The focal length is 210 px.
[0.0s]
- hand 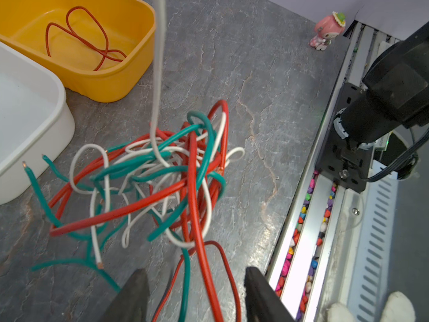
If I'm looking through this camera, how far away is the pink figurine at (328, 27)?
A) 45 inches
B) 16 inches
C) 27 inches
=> B)
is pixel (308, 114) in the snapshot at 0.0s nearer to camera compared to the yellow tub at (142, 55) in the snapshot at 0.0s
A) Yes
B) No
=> B)
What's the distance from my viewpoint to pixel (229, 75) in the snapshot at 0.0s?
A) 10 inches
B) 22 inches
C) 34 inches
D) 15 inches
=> D)
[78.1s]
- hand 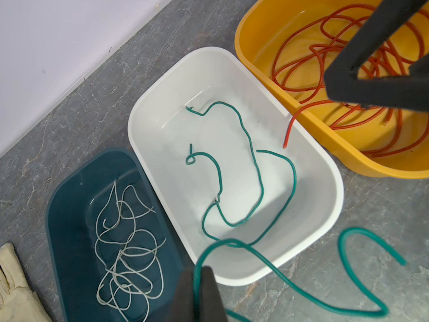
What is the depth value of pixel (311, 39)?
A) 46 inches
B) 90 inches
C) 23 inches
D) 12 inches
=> D)
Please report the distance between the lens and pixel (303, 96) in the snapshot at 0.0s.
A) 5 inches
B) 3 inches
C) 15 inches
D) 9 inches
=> C)
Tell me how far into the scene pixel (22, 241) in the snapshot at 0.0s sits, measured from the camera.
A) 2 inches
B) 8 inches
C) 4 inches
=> B)
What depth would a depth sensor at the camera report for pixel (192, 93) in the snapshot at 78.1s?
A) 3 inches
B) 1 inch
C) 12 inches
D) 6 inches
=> C)
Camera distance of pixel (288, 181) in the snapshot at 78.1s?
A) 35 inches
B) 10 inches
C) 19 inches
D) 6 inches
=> B)
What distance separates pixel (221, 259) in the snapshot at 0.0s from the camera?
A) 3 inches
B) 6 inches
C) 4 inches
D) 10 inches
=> D)
